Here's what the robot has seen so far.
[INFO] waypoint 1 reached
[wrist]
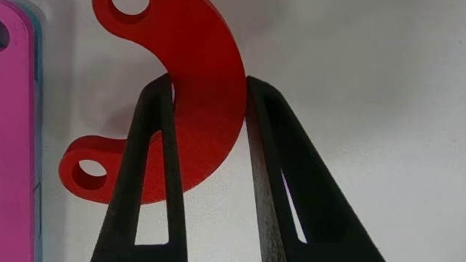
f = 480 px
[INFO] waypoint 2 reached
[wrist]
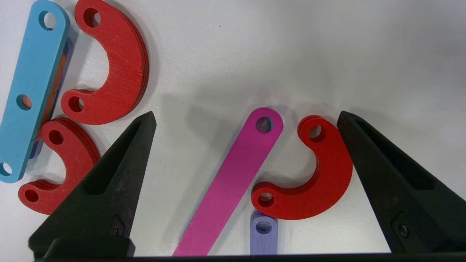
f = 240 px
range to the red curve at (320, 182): 139mm
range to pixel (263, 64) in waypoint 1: 138mm
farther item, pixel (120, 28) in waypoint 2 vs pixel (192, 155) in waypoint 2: Pixel (192, 155) in waypoint 2
